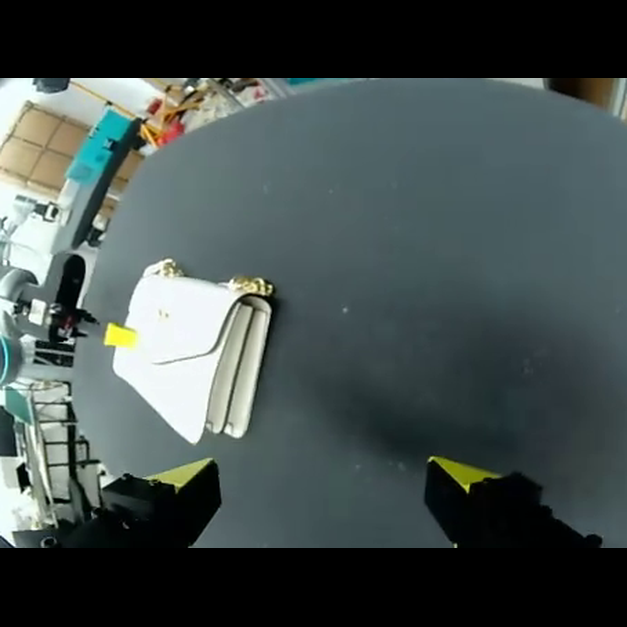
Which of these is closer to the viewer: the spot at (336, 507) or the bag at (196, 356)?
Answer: the spot at (336, 507)
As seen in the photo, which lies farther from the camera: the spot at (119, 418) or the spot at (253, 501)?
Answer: the spot at (119, 418)
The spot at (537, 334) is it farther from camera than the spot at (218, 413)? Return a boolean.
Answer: false
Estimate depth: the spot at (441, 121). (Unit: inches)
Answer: about 9.2 inches
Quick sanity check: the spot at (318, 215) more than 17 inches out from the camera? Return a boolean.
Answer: false
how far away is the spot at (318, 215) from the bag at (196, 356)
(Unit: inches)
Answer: about 6.6 inches
